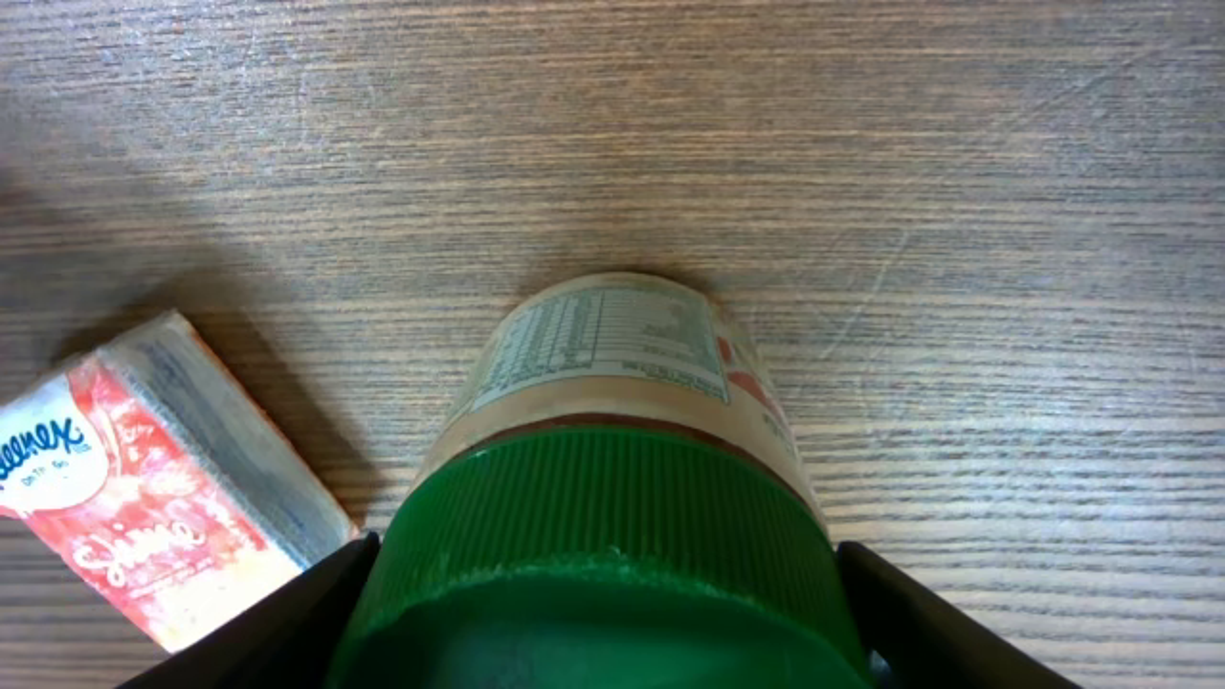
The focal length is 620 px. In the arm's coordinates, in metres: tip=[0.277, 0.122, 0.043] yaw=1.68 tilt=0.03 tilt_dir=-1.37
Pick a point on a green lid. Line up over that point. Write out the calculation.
Green lid: at (605, 557)
Where the gripper would land: (615, 391)
Gap right in the picture ~ 0.001 m
Gap up in the picture ~ 0.028 m (measured parallel to the ground, though from here the point appears below the landing spot)
Picture right, in the arm's axes = (cos(yaw), sin(yaw)) = (cos(1.68), sin(1.68)) = (-0.109, 0.994)
Picture up, in the arm's axes = (-sin(yaw), cos(yaw)) = (-0.994, -0.109)
Move = gap right * picture right + gap up * picture up = 0.001 * (-0.109, 0.994) + 0.028 * (-0.994, -0.109) = (-0.028, -0.002) m
Target = tip + move = (0.277, 0.122) + (-0.028, -0.002) = (0.249, 0.120) m
Length of the move = sqrt((-0.028)**2 + (-0.002)**2) = 0.028 m
Lined up to begin with (within 0.02 m)? 0.028 >= 0.02, so no
